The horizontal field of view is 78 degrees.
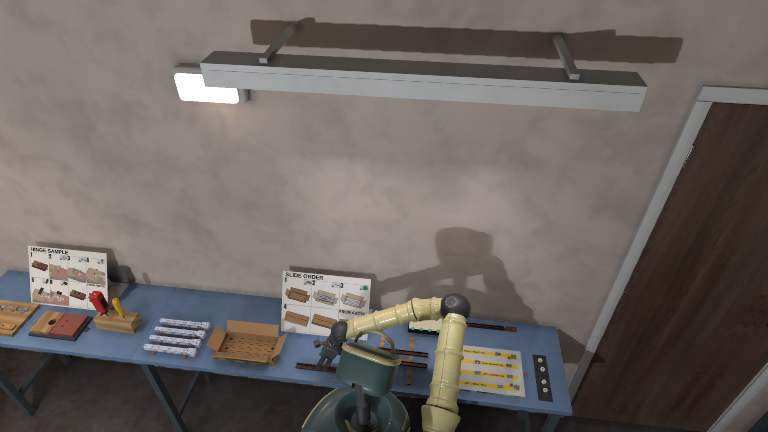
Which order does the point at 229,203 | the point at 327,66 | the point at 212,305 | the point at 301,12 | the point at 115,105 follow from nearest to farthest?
the point at 327,66
the point at 301,12
the point at 115,105
the point at 229,203
the point at 212,305

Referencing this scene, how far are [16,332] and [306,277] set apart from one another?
4.681ft

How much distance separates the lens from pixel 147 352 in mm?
2185

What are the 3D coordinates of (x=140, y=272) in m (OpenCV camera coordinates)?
(-1.273, 0.295, 2.466)

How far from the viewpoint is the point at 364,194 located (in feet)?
6.413

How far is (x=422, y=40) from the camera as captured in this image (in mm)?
1533

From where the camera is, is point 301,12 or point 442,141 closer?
point 301,12

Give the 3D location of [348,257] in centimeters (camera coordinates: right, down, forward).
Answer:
(-16.5, 19.3, 219.6)

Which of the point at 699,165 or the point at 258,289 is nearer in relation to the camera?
the point at 699,165

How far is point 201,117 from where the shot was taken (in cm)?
182.6

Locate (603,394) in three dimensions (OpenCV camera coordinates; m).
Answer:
(1.212, 0.986, 2.603)

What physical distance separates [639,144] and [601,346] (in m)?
1.157

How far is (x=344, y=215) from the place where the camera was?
6.693 ft

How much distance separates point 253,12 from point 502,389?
1.764m

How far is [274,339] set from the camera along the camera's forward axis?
87.73 inches

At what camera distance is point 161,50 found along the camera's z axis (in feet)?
5.491

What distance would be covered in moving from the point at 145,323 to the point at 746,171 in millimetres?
2629

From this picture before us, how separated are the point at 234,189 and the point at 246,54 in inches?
31.01

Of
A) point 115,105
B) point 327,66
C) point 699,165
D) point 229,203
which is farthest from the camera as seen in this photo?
point 229,203

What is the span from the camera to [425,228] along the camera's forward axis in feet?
6.647

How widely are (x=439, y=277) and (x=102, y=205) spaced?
63.19 inches

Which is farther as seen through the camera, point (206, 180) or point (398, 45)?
point (206, 180)

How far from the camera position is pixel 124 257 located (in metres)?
2.407
